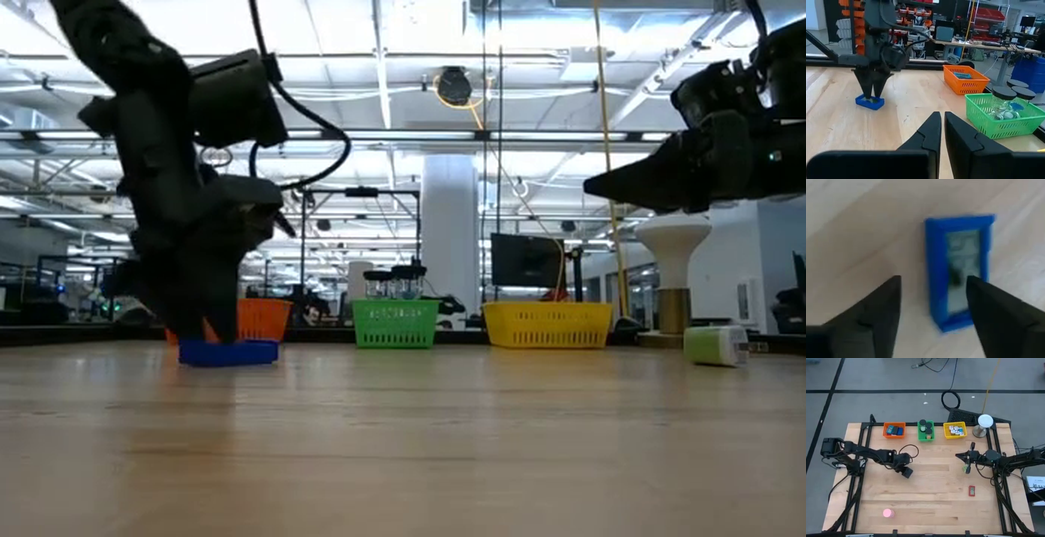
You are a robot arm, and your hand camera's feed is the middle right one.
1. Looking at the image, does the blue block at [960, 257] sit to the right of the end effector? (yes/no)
yes
